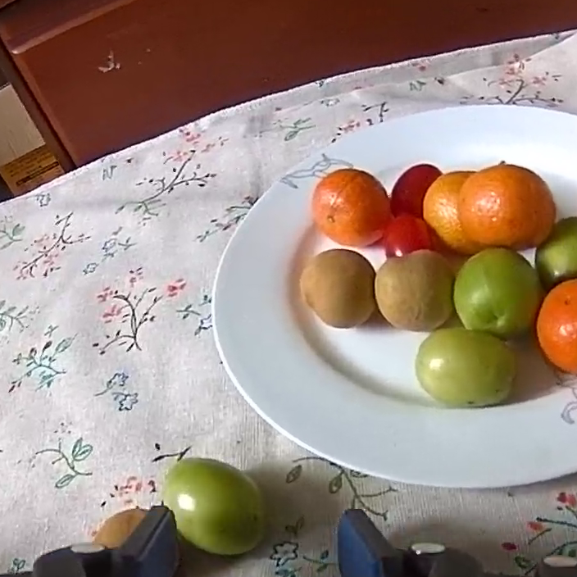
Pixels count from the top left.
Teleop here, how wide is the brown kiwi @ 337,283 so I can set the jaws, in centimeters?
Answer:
2.6cm
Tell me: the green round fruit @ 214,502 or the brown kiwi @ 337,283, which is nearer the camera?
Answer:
the green round fruit
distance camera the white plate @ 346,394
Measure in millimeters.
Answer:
196mm
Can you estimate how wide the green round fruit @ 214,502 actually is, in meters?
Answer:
0.029m
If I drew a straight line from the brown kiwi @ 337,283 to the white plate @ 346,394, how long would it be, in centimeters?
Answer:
3.9cm
